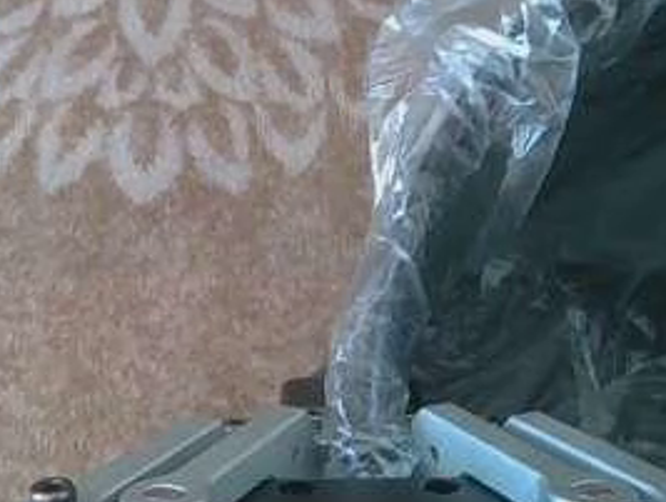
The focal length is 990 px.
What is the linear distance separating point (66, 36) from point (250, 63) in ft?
0.36

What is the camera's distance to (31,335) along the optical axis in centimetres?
48.8

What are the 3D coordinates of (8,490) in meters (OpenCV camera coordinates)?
(-0.149, 0.110, 0.456)

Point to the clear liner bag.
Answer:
(492, 131)

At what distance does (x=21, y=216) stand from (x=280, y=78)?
0.546 ft

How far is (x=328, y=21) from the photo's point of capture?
1.935 feet

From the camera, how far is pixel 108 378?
0.48 meters

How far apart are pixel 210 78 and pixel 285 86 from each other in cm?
4.4

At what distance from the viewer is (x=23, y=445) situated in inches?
18.32

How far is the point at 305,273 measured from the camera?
1.700ft

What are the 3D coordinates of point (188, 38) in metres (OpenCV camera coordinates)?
(-0.086, -0.126, 0.574)

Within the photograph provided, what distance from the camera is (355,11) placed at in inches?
23.42

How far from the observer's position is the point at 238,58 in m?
0.57

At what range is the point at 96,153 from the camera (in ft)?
1.75
